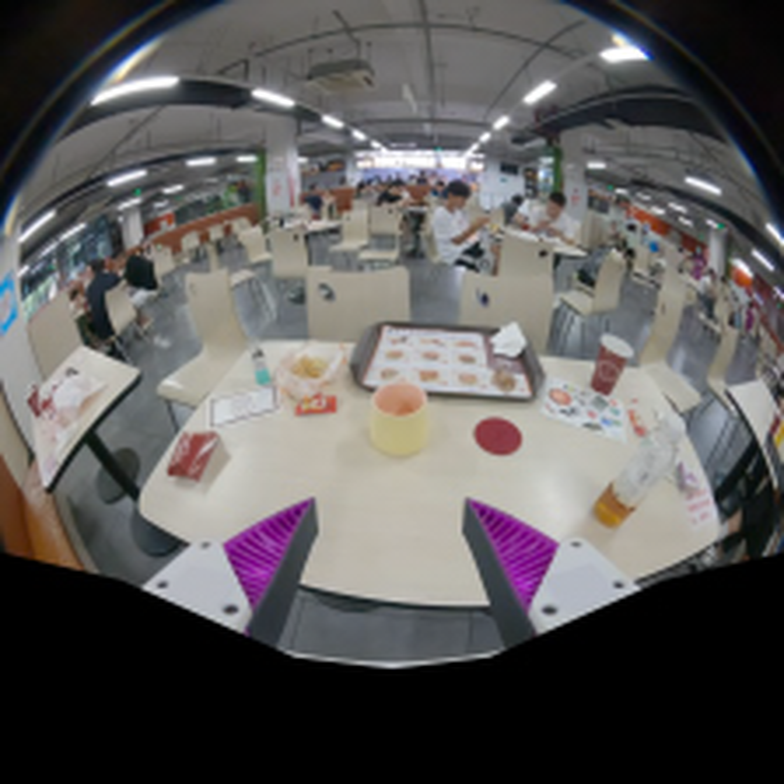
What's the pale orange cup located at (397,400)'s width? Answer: 8.5 cm
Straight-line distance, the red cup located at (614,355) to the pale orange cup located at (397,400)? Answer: 49.0 cm
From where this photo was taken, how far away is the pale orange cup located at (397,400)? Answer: 51.9 cm
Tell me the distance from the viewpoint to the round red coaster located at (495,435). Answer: 52.4 cm
